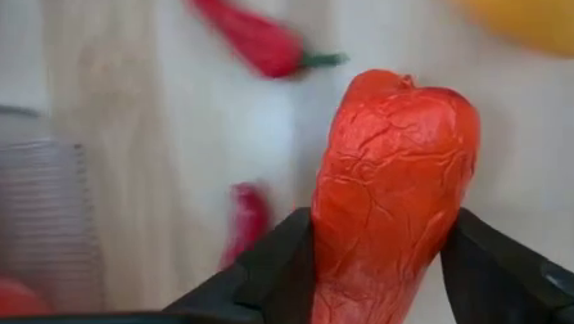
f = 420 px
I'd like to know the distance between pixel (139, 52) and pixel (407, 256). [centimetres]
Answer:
I'd say 11.1 cm.
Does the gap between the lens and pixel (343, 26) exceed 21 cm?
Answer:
no
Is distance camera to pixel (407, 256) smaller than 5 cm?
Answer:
no
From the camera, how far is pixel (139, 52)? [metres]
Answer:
Pixel (139, 52) sits about 0.147 m away.
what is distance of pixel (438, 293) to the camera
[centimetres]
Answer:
12.1 cm or so.
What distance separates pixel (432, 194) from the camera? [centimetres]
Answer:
Roughly 8.5 cm.
